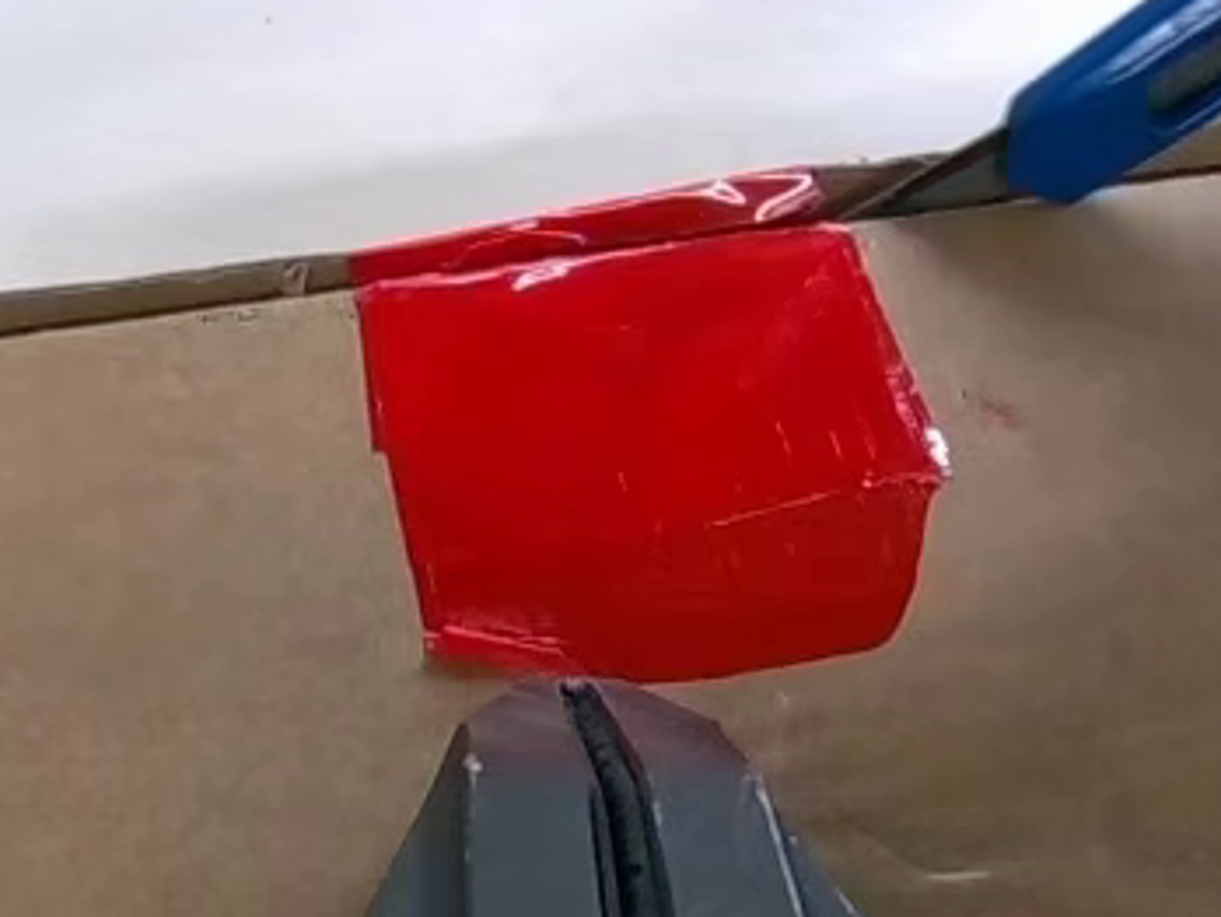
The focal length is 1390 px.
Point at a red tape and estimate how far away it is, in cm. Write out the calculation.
Location: (645, 453)
Edges: (398, 498), (932, 429)
Span in pixels = √((932 − 398)² + (498 − 429)²) = 538 px
Actual span ≈ 4.8 cm
Distance = focal length × actual span ÷ span in pixels = 1390 × 4.8 ÷ 538 = 12.4 cm
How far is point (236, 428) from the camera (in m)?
0.12
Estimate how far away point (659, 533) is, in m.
0.11
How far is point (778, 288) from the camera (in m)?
0.13
